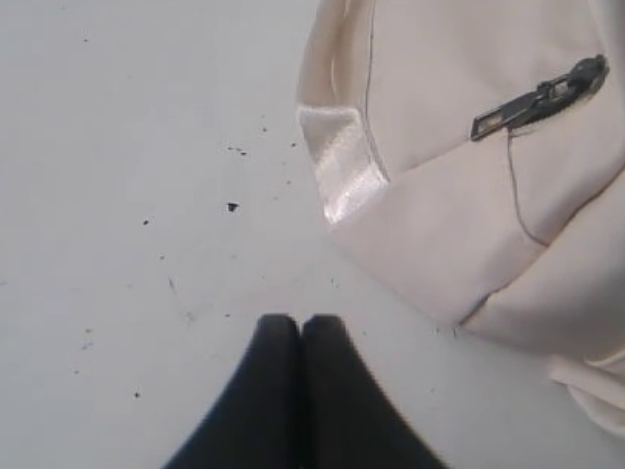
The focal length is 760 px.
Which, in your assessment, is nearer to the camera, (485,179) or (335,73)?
(485,179)

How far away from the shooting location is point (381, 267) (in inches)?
10.03

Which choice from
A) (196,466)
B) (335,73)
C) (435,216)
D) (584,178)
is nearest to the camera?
(196,466)

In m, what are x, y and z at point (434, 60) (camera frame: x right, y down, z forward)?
(0.042, -0.060, 0.259)

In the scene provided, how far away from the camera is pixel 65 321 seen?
272mm

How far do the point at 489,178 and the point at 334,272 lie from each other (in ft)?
0.25

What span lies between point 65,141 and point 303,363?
25.1 cm

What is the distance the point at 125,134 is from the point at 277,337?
0.752 ft

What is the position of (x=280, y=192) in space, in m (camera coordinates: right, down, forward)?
(-0.013, -0.016, 0.293)

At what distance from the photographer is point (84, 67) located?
0.35 m

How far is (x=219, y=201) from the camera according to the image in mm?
294

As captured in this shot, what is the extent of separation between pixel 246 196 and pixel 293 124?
4.0cm

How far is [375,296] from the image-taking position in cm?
26.1

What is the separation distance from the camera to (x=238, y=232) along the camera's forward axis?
284 mm

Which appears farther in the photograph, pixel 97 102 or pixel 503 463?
pixel 97 102

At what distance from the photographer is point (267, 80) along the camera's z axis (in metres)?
0.33

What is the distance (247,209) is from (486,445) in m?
0.12

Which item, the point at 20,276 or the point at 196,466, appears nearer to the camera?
the point at 196,466

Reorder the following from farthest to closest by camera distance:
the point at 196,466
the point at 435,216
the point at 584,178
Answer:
the point at 435,216 → the point at 584,178 → the point at 196,466

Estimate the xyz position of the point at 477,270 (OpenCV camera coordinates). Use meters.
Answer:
(0.046, 0.010, 0.215)

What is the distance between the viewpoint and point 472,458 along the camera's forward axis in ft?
0.75

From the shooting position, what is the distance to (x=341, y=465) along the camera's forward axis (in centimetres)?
7.9
